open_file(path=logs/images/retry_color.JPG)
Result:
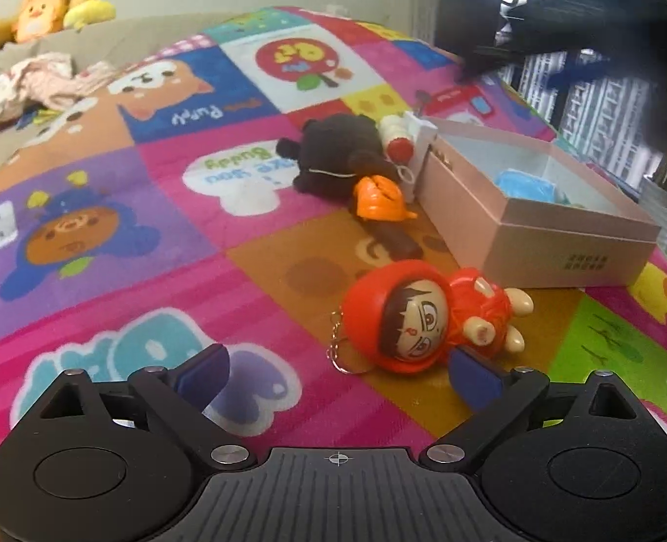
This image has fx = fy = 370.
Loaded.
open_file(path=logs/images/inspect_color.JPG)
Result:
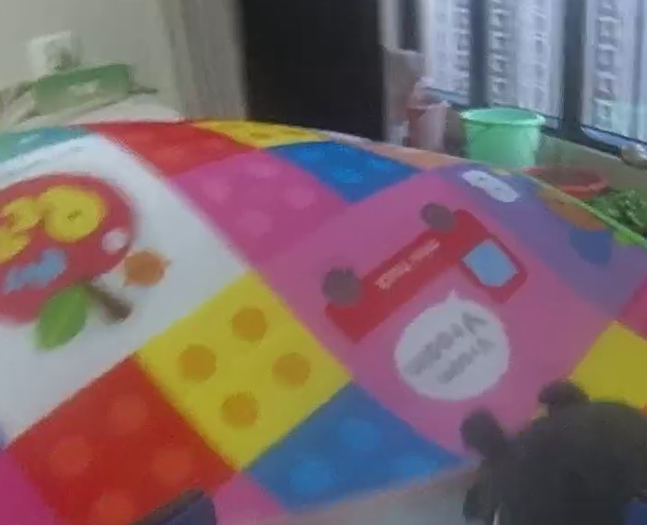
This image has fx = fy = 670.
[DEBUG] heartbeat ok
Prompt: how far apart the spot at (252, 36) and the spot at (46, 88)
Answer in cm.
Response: 39.1 cm

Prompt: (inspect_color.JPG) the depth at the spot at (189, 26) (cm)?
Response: 115.4 cm

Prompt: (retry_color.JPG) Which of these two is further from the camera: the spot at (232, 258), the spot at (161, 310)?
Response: the spot at (232, 258)

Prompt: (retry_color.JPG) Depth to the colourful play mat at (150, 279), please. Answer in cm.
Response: 19.9 cm

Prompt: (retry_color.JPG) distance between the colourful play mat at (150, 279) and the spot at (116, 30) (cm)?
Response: 128.3 cm

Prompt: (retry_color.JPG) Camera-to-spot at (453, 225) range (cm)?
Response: 25.5 cm

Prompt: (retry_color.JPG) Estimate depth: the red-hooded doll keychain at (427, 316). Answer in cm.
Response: 15.2 cm

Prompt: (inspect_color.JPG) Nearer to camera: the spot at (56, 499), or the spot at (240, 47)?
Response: the spot at (56, 499)

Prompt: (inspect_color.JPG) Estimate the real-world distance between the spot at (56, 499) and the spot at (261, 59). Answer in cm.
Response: 103.6 cm

